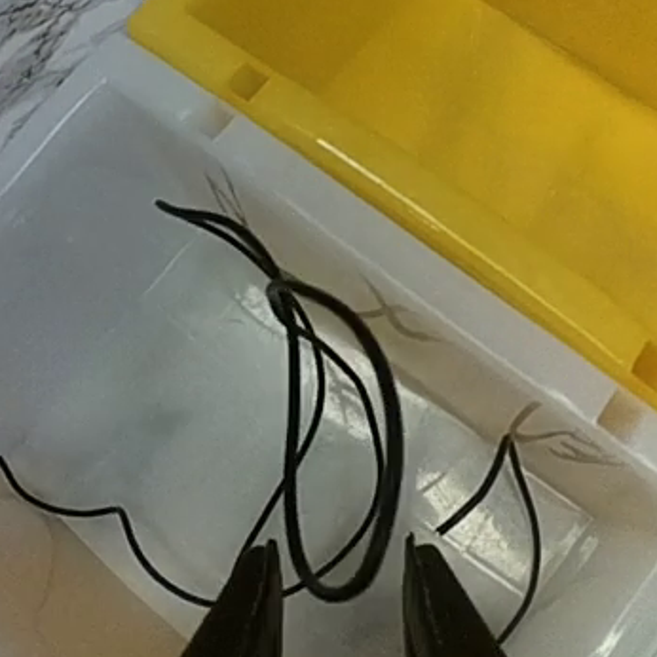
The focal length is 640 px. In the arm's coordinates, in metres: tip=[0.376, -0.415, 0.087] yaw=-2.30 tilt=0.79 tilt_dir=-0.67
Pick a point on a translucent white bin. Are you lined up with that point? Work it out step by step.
Translucent white bin: at (73, 333)
Going straight down, the gripper lands at: (361, 532)
Gap right in the image ≈ -0.076 m
Gap up in the image ≈ 0.052 m
Image right, in the arm's axes = (cos(yaw), sin(yaw)) = (cos(-2.30), sin(-2.30)) = (-0.666, -0.746)
Image up, in the arm's axes = (-sin(yaw), cos(yaw)) = (0.746, -0.666)
Move = gap right · image right + gap up · image up = -0.076 · (-0.666, -0.746) + 0.052 · (0.746, -0.666) = (0.089, 0.022) m
New position = tip + move = (0.376, -0.415) + (0.089, 0.022) = (0.465, -0.393) m
Distance to move = √(0.089² + 0.022²) = 0.092 m
Lined up (within 0.02 m)? 0.092 ≥ 0.02, so no
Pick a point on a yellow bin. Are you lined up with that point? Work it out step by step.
Yellow bin: at (583, 84)
Going straight down, the gripper lands at: (361, 532)
Gap right in the image ≈ 0.078 m
Gap up in the image ≈ 0.134 m
Image right, in the arm's axes = (cos(yaw), sin(yaw)) = (cos(-2.30), sin(-2.30)) = (-0.666, -0.746)
Image up, in the arm's axes = (-sin(yaw), cos(yaw)) = (0.746, -0.666)
Move = gap right · image right + gap up · image up = 0.078 · (-0.666, -0.746) + 0.134 · (0.746, -0.666) = (0.048, -0.147) m
New position = tip + move = (0.376, -0.415) + (0.048, -0.147) = (0.424, -0.562) m
Distance to move = √(0.048² + (-0.147)²) = 0.155 m
Lined up (within 0.02 m)? 0.155 ≥ 0.02, so no
